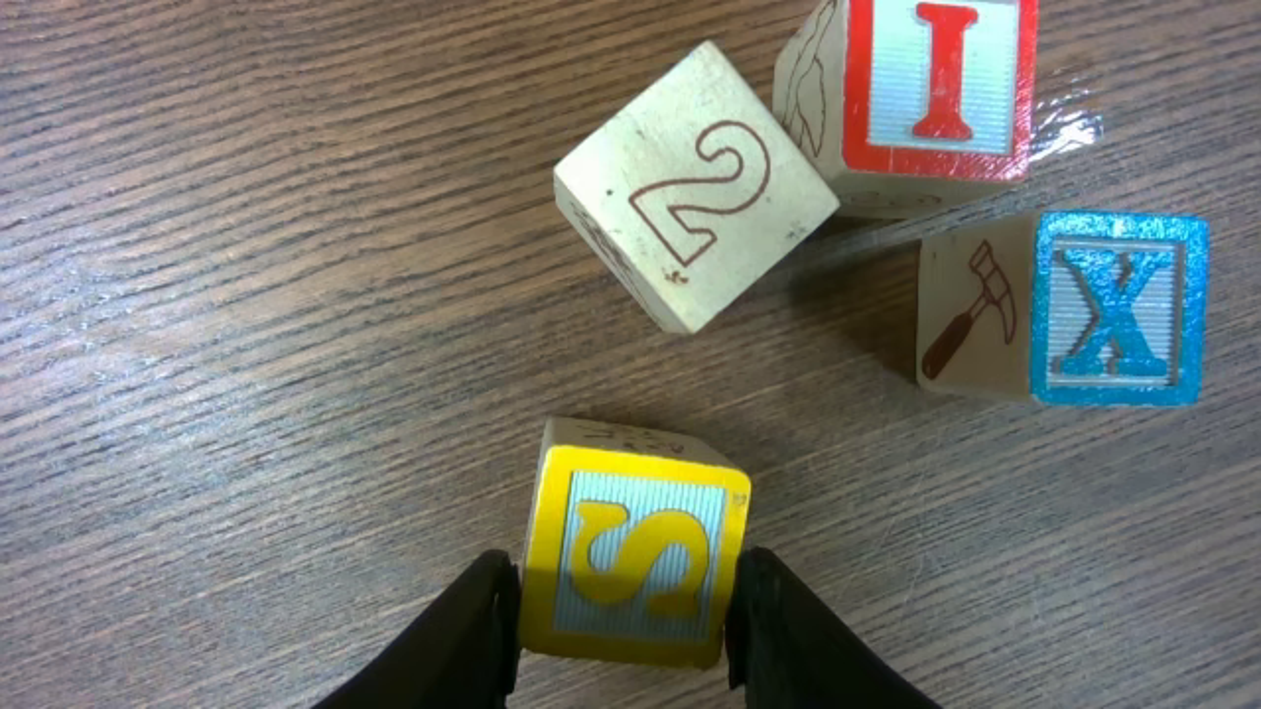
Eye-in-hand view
(1) Check whether the width of the blue-faced cube near (x=1061, y=292) is under 0.065 m.
Solution: yes
(2) How far away does the blue-faced cube near (x=1061, y=292) sit from the point where this was shot (metres)? Tell me briefly.
Solution: Around 0.095 m.
